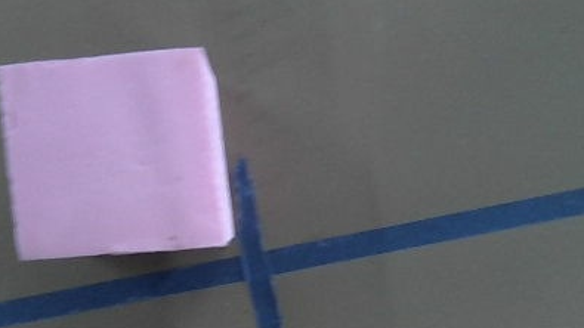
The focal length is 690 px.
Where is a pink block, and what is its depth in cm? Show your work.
Pixel: (116, 152)
Edge pixels: (7, 165), (222, 145)
Apparent size = sqrt((222 - 7)**2 + (165 - 145)**2) = 216 px
True size ~ 6.5 cm
Distance = focal length * true size / apparent size = 690 * 6.5 / 216 = 20.8 cm
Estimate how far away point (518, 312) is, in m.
0.258
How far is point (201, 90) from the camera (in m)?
0.203
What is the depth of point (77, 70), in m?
0.205
